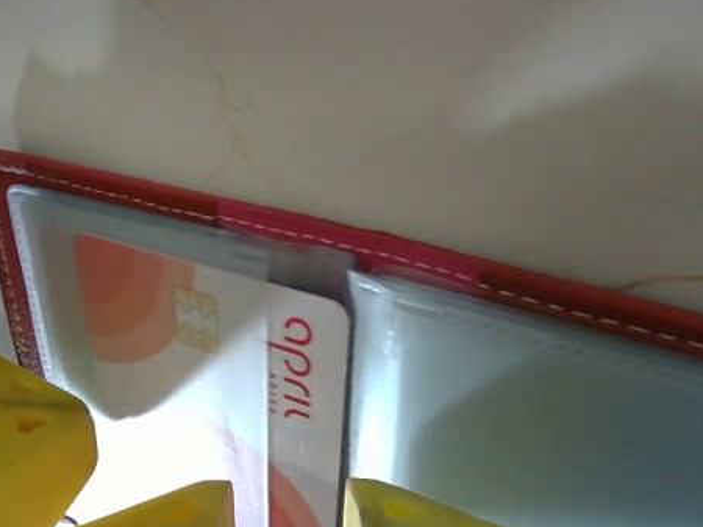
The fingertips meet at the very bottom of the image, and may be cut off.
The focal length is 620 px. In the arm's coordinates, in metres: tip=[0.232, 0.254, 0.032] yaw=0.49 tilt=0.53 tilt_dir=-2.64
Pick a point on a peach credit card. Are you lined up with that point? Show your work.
Peach credit card: pixel (219, 368)
Spot straight below the gripper: (334, 452)
Offset right in the image ≈ -0.023 m
Offset up in the image ≈ 0.010 m
Image right, in the arm's axes = (cos(yaw), sin(yaw)) = (cos(0.49), sin(0.49)) = (0.882, 0.471)
Image up, in the arm's axes = (-sin(yaw), cos(yaw)) = (-0.471, 0.882)
Move = offset right × image right + offset up × image up = -0.023 × (0.882, 0.471) + 0.010 × (-0.471, 0.882) = (-0.025, -0.002) m
Target = tip + move = (0.232, 0.254) + (-0.025, -0.002) = (0.207, 0.252) m
Length of the move = √((-0.025)² + (-0.002)²) = 0.025 m
Lined up (within 0.02 m)? 0.025 ≥ 0.02, so no
